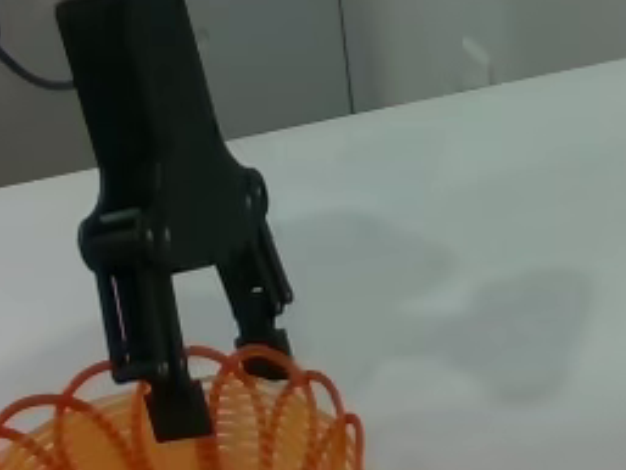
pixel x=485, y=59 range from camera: 170 cm
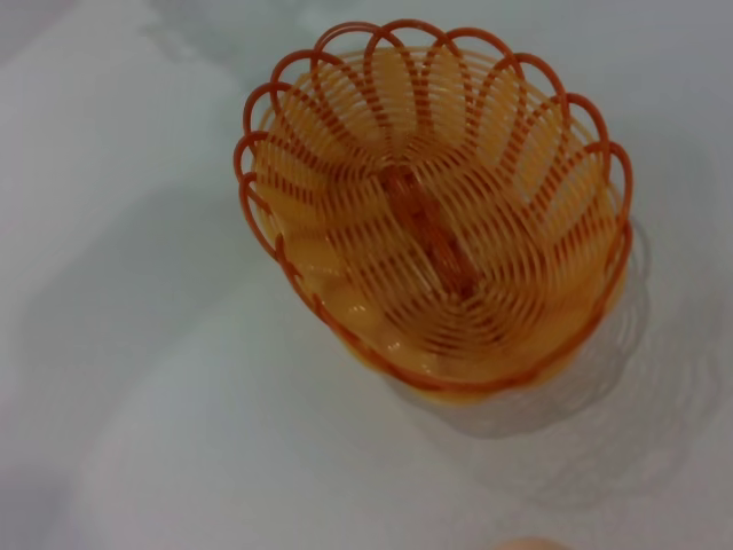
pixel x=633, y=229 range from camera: 30 cm
